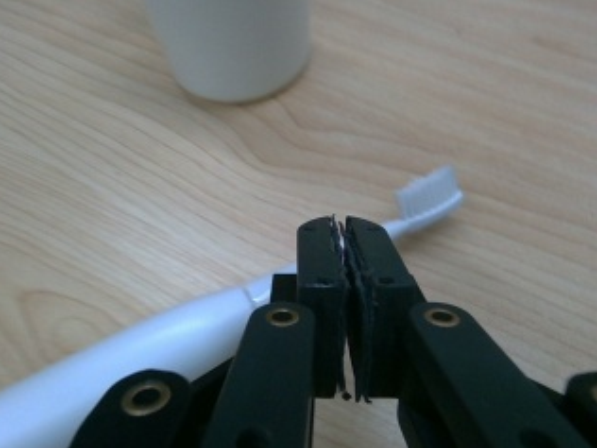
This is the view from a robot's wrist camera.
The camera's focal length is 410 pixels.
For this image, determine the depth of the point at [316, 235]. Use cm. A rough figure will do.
10 centimeters
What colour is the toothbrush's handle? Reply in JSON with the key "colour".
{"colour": "white"}
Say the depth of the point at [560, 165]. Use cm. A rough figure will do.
16 centimeters
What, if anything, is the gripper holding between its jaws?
Nothing
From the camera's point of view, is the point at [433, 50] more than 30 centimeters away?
no
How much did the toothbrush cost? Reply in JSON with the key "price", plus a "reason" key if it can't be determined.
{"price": null, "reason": "can't tell the price from a photo"}
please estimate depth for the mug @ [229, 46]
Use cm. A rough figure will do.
17 centimeters
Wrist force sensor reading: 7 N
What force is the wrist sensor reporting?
The wrist force sensor reports 7 N.
